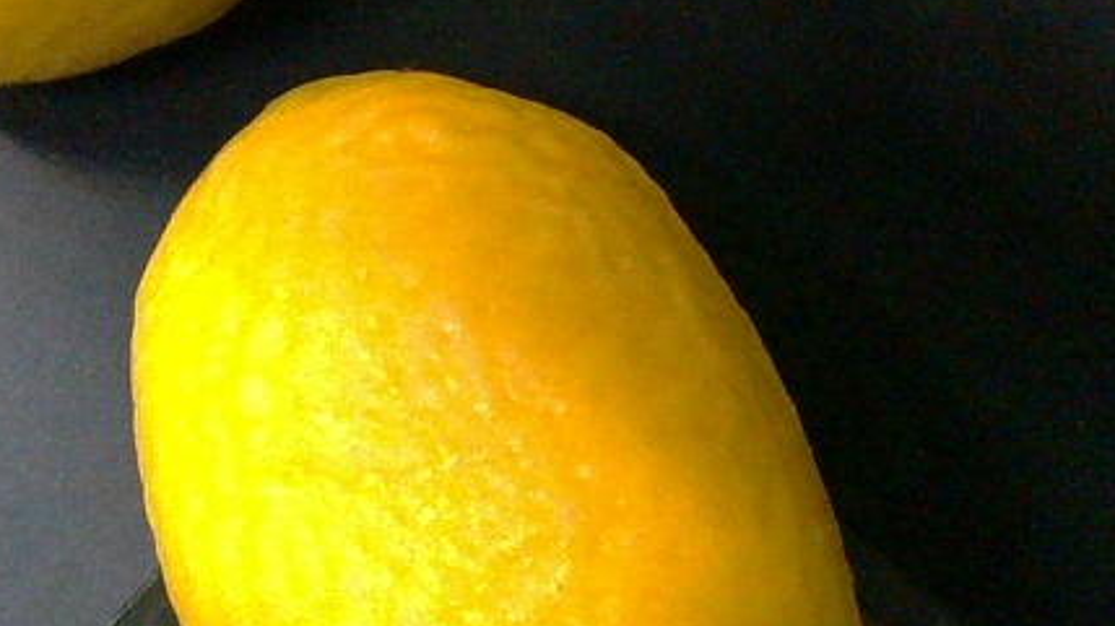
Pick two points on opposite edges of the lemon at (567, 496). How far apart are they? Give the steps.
Real span ≈ 4.8 cm
Edges: (146, 496), (825, 496)
Span in the image = 825 − 146 = 679 px
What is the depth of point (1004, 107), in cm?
13.3
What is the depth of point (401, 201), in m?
0.069
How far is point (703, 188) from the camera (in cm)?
13.1
